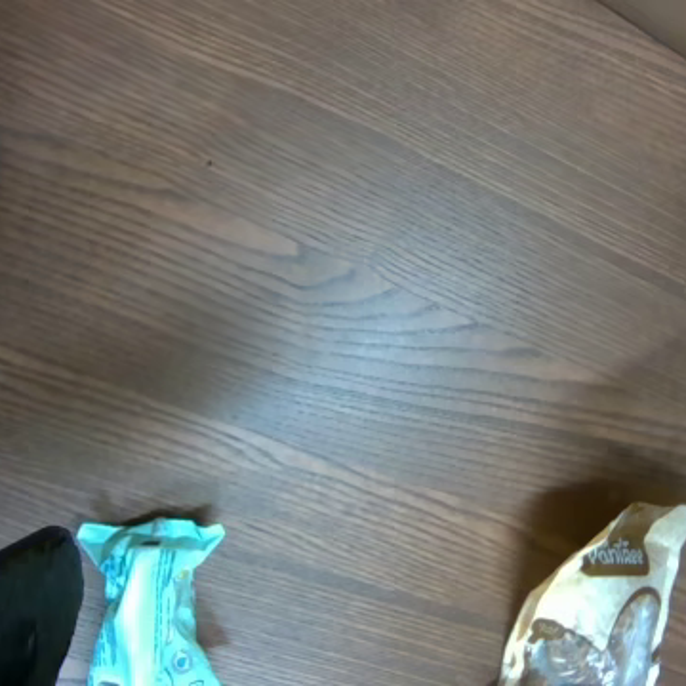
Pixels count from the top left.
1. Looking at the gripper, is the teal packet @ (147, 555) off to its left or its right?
left
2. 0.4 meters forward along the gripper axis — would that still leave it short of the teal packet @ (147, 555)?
no
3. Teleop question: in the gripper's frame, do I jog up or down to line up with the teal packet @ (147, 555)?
down
